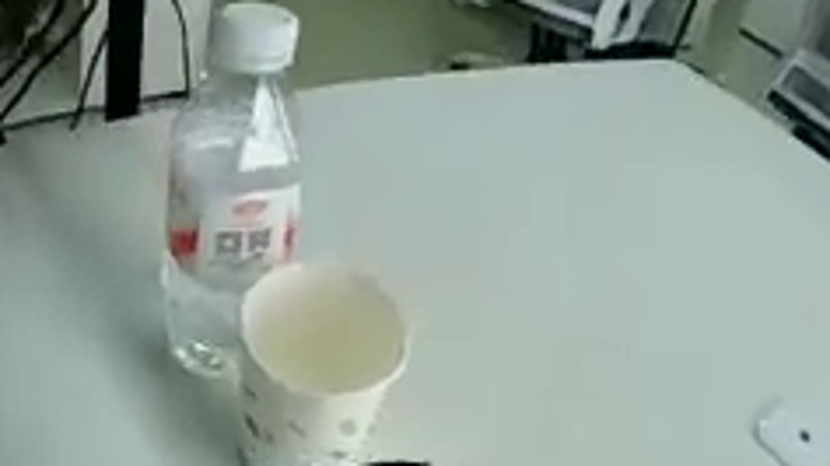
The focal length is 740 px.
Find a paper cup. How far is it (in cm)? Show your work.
Location: (323, 331)
Opposite edges: (239, 369), (400, 369)
Size in the image = 400 - 239 = 161 px
Actual size ≈ 6.1 cm
Distance from the camera = focal length * actual size / size in the image = 740 * 6.1 / 161 = 28.0 cm
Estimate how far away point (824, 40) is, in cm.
224.9
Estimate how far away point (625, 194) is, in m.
0.619
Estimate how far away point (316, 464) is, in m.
0.303
